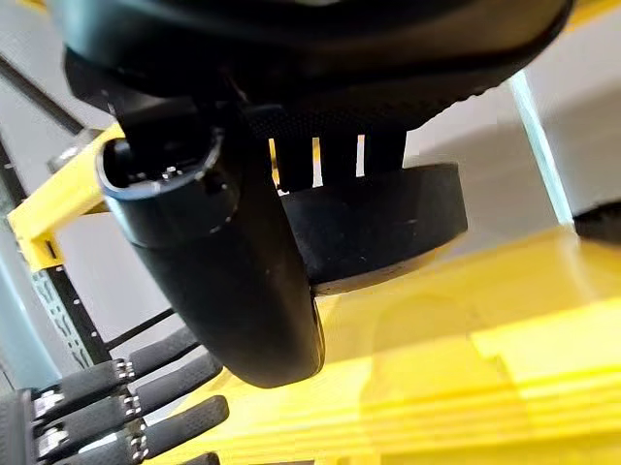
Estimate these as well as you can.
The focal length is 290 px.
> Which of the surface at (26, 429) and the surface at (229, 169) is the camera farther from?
the surface at (26, 429)
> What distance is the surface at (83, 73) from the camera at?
approx. 0.050 m
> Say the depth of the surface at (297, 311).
approx. 0.091 m
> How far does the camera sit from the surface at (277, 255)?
approx. 0.076 m
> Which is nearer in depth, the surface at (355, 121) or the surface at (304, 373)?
the surface at (355, 121)
